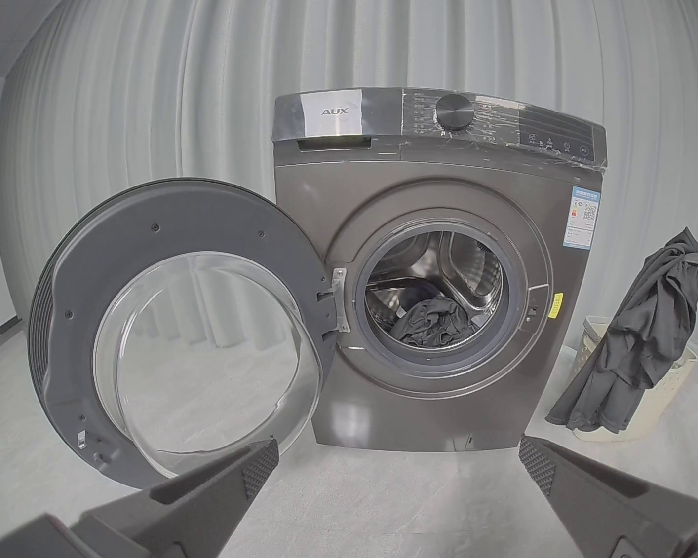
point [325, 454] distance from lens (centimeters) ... 63
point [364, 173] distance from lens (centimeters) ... 41
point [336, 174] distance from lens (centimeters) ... 42
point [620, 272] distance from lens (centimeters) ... 79
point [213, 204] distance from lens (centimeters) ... 29
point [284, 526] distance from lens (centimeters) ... 44
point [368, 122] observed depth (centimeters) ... 37
